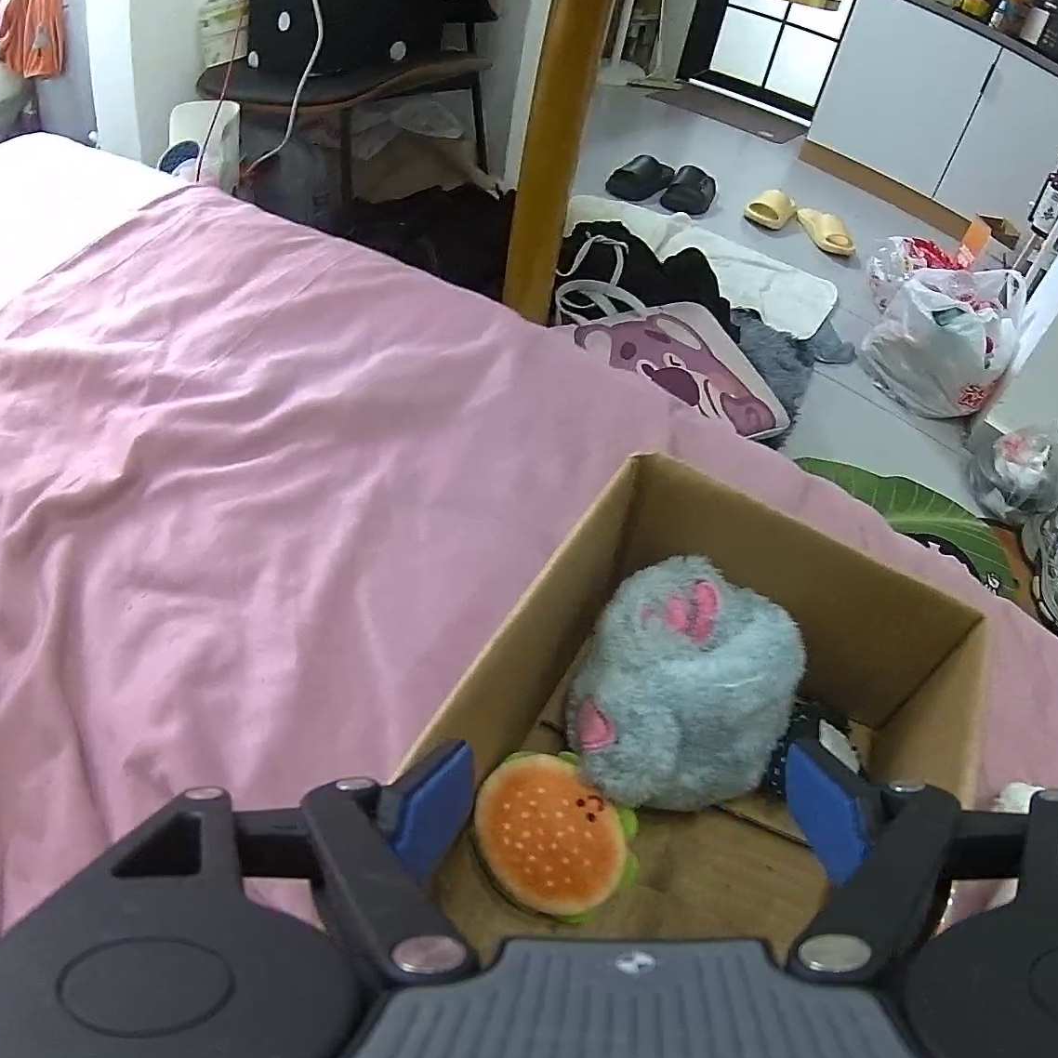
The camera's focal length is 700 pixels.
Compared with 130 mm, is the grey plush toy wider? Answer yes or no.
no
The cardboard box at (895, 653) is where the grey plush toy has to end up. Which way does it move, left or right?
right
